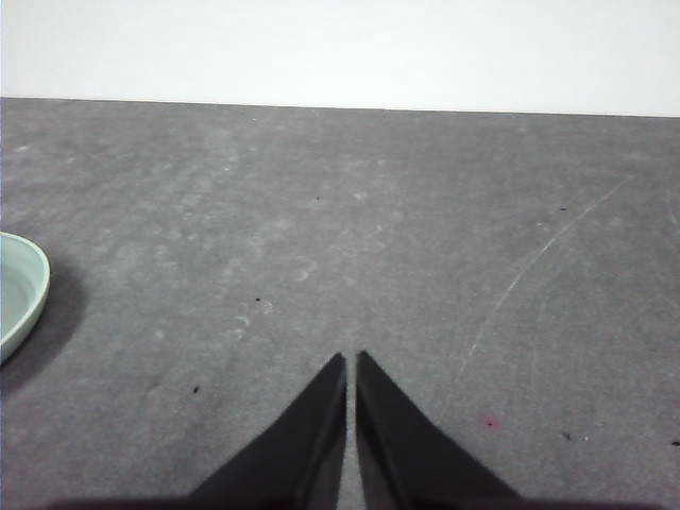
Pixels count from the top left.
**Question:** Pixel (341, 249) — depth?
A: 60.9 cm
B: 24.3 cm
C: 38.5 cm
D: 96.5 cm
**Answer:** C

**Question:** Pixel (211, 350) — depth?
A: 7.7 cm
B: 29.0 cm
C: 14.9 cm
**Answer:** B

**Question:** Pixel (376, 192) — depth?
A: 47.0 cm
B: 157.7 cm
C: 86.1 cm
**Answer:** A

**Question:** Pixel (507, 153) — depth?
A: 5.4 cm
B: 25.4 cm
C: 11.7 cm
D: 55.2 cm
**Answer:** D

